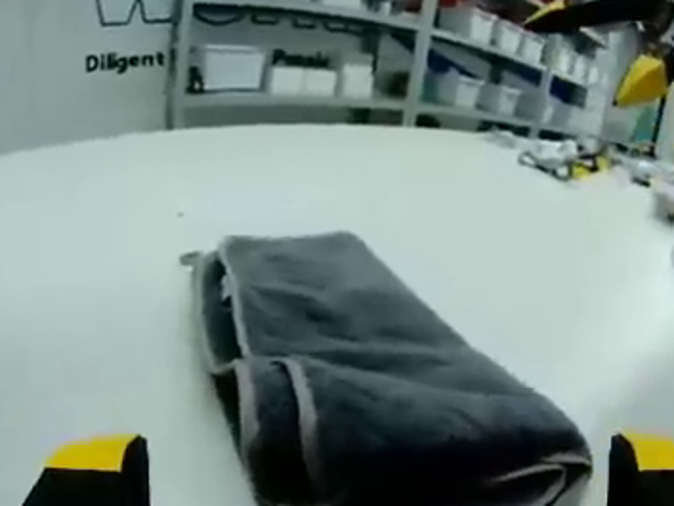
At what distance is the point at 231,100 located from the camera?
2.168 meters

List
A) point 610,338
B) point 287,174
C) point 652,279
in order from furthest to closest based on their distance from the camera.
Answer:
point 287,174 → point 652,279 → point 610,338

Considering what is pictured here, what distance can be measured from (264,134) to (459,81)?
2455mm

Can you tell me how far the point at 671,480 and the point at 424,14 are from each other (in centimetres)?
276.3

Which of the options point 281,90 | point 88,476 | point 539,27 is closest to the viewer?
point 88,476

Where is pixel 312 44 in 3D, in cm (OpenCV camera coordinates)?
(-20.6, -151.0, 266.6)

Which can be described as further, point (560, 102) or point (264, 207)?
point (560, 102)

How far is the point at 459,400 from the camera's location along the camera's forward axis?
0.191m

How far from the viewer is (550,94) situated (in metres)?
3.573

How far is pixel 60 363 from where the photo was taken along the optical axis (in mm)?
249

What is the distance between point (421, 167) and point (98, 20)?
235.3 centimetres

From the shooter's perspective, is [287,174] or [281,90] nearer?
[287,174]

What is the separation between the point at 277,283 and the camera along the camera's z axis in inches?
13.29

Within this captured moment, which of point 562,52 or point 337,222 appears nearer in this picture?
point 337,222

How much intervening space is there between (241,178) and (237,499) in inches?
21.52

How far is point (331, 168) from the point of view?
756 mm

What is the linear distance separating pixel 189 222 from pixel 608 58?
5.201 metres

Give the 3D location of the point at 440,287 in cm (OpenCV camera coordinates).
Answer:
(10.6, 3.5, 40.8)

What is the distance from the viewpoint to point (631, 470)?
0.068 metres

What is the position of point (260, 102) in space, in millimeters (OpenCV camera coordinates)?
(-462, -889, 2251)

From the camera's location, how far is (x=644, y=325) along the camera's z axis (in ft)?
1.213

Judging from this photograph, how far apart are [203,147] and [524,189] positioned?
701 millimetres

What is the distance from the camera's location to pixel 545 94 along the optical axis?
3.222 metres
